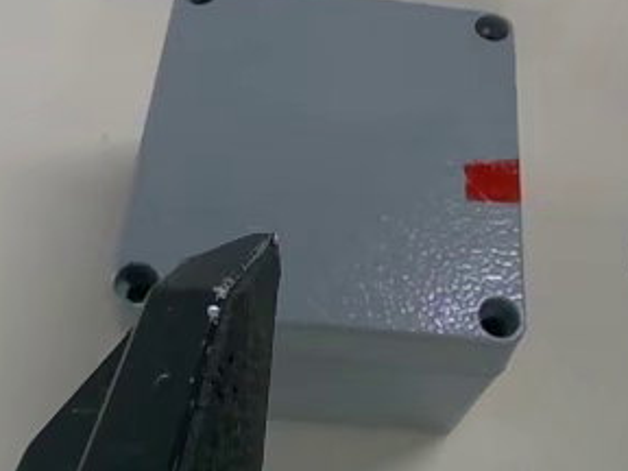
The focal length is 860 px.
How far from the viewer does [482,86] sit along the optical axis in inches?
6.77

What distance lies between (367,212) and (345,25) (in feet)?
0.143

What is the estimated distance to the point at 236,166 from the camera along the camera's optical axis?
16.0 cm

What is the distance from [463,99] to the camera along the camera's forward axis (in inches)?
6.69

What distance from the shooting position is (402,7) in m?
0.179

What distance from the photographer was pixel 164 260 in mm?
150

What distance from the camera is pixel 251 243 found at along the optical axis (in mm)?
93

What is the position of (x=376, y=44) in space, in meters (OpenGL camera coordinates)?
(0.013, 0.039, -0.174)

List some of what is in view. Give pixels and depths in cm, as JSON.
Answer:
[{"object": "box", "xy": [334, 184], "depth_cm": 16.0}, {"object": "lid", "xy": [312, 121], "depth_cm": 16.6}]

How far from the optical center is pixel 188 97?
0.543ft

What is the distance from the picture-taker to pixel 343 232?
6.11 inches

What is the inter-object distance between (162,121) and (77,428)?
10.4 centimetres

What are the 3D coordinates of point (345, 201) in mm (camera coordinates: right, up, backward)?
(6, 6, -158)
